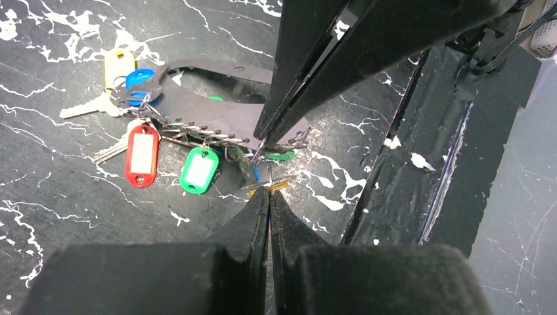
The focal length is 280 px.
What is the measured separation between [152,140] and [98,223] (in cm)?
7.4

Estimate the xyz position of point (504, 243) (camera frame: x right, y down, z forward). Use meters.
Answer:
(0.234, 0.084, 0.283)

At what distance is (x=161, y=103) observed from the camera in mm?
193

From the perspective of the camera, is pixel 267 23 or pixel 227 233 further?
pixel 267 23

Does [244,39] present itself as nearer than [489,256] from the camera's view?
Yes

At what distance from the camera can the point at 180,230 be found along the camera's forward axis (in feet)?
0.735

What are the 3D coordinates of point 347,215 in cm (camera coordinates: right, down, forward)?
(6.6, 5.0, 25.4)

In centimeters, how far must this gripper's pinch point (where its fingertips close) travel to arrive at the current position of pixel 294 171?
10.1

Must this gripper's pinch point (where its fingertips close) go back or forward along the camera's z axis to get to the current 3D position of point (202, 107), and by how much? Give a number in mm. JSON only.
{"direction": "forward", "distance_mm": 38}

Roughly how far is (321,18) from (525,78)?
0.351 m

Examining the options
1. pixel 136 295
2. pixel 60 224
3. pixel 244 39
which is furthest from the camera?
pixel 244 39

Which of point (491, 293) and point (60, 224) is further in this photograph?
point (491, 293)

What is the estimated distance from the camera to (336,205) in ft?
0.829

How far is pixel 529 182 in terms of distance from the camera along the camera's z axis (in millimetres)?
298

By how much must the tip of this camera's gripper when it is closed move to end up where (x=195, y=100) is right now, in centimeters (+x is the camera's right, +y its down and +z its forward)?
(-5.1, -5.9, 4.4)

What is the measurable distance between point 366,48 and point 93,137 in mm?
215

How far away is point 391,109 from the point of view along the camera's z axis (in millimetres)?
274

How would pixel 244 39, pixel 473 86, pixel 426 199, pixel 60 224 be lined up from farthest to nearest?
pixel 473 86 → pixel 426 199 → pixel 244 39 → pixel 60 224

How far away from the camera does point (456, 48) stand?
298 mm

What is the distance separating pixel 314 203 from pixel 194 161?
0.358 feet

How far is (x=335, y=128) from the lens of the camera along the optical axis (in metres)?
0.261

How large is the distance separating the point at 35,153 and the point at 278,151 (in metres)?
0.185

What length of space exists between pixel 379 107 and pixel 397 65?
1.99 inches

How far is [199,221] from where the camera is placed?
22.8 centimetres

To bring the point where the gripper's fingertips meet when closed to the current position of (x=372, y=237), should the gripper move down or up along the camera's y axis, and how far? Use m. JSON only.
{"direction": "down", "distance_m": 0.053}

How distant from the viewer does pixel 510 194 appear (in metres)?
0.291

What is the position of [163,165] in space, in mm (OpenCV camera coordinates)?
(-88, 4, 227)
